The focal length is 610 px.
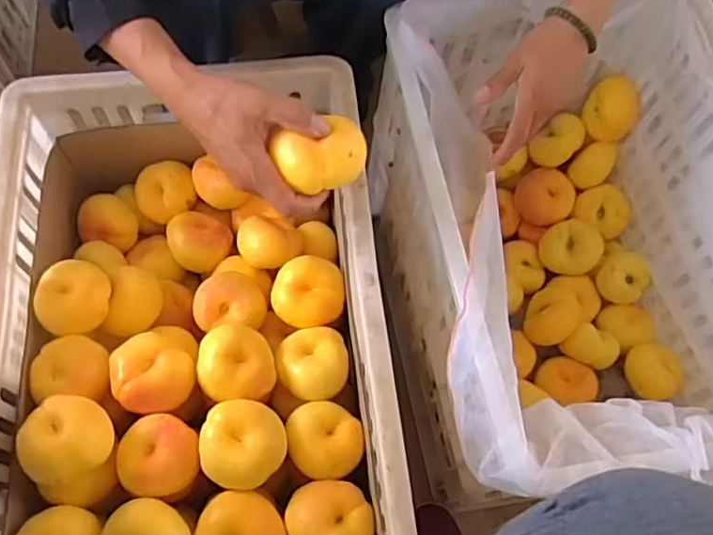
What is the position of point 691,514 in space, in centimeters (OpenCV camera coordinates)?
(15.9, 11.9, 30.0)

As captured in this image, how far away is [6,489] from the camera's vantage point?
482 mm

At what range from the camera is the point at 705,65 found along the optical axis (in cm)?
67.6

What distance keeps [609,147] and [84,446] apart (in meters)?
0.70

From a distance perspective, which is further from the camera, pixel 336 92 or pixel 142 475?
pixel 336 92

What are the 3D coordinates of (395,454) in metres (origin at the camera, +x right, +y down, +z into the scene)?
(0.028, 0.143, 0.462)

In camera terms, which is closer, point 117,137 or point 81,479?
point 81,479

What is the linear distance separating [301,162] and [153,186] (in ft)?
0.99

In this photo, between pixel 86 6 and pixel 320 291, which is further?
pixel 320 291

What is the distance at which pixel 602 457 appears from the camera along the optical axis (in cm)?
46.8

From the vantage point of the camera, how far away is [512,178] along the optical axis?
853mm

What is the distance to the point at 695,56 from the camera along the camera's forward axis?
0.69 meters

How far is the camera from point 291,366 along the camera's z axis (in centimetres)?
56.7

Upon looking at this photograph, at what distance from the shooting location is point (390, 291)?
2.754 feet

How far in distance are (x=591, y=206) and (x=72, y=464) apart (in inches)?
26.98

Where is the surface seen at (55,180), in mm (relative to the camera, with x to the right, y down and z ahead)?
(-328, -93, 645)

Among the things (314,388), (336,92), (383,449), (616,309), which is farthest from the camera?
(616,309)

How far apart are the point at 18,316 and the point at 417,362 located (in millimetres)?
450

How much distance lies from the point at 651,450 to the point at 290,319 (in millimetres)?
327

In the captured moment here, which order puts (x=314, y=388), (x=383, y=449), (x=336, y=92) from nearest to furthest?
(x=383, y=449), (x=314, y=388), (x=336, y=92)

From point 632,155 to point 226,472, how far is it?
639 millimetres

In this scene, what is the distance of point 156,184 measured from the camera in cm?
68.6

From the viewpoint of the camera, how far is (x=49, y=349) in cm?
54.5
